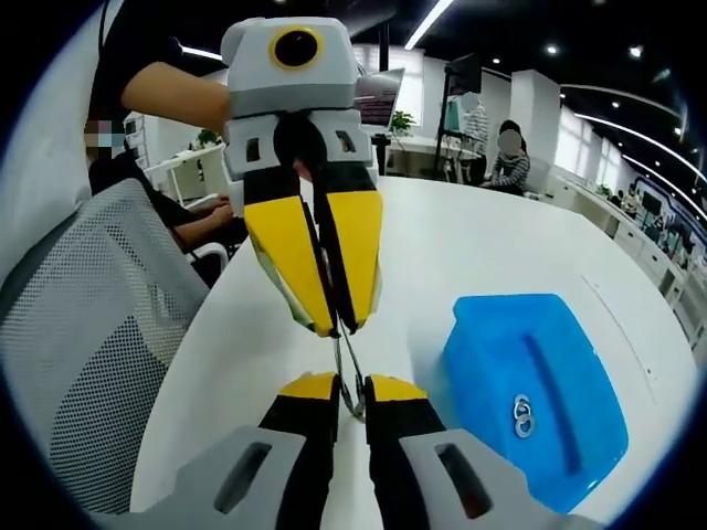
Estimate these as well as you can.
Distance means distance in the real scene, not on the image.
From point column 409, row 306 to point column 404, row 222 it is 7.6 inches.
The camera's distance to point column 494, row 106 is greater than its distance to point column 453, row 287 by 110.1 inches.
The camera sees point column 409, row 306 at a depth of 8.5 inches.
Going straight from point column 453, row 287 to point column 265, row 89 covers 9.7 inches.
The range from the camera to point column 461, row 362 is 5.4 inches.
From the look of it, point column 265, row 89 is 3.7 inches from the camera.
